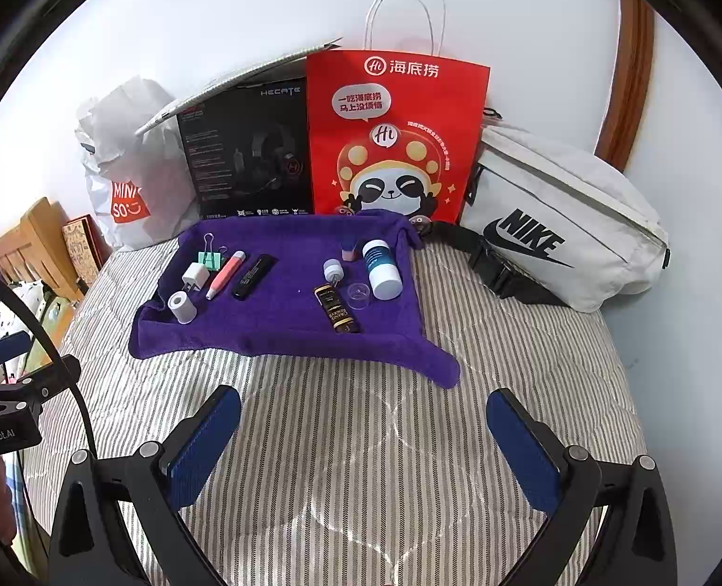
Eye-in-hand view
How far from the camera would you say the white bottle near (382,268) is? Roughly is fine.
34 cm
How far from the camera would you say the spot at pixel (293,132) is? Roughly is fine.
35 cm
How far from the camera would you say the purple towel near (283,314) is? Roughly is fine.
33 cm
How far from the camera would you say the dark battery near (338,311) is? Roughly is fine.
32 cm
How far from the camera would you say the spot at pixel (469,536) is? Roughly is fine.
17 cm
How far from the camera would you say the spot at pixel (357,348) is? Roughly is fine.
28 cm
